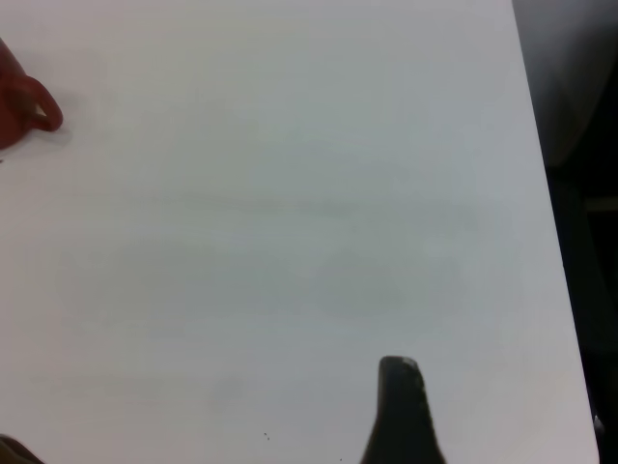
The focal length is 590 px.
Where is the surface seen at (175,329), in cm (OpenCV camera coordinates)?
(-10.4, 7.5, 47.6)

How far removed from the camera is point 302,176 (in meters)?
0.557

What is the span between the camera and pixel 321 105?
23.68 inches

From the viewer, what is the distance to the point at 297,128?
585mm

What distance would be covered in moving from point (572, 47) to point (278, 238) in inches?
30.61

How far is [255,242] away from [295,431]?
0.542 feet

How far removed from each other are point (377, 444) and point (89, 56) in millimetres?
616

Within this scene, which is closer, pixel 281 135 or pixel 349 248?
pixel 349 248

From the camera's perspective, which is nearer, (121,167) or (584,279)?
(121,167)

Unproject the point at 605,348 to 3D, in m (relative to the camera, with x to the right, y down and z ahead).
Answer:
(0.377, 0.139, 0.741)

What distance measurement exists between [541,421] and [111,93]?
0.492m

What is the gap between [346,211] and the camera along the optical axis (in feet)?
1.772

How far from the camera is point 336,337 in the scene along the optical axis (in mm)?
479

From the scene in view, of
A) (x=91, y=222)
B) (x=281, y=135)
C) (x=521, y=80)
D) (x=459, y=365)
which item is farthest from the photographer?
(x=521, y=80)

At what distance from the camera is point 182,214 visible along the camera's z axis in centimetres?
53.0

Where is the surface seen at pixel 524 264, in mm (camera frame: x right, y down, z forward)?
(195, 24, 521)

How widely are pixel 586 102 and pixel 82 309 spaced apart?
3.314ft

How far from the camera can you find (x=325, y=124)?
0.589 m

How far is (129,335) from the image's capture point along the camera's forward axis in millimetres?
472

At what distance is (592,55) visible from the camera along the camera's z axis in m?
1.031

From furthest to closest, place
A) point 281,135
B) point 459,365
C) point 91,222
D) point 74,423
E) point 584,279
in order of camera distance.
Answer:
point 584,279, point 281,135, point 91,222, point 459,365, point 74,423

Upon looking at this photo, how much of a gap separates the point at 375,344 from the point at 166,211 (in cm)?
21.9

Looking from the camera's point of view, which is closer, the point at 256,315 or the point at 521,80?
the point at 256,315
